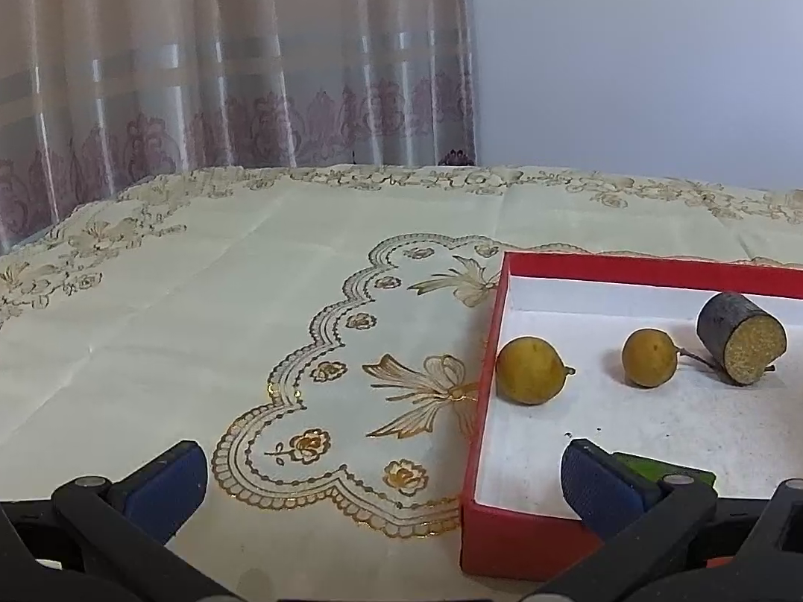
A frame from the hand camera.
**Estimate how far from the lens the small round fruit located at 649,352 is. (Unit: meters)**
From the viewpoint of this photo, the small round fruit located at 649,352 is 0.230 m away.

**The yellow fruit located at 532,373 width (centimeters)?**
The yellow fruit located at 532,373 measures 3.1 cm across.

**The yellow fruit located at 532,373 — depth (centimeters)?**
The distance from the camera to the yellow fruit located at 532,373 is 22.5 cm.

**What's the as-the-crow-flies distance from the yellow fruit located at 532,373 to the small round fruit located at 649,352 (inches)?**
In the real scene, the yellow fruit located at 532,373 and the small round fruit located at 649,352 are separated by 2.3 in, point to point.

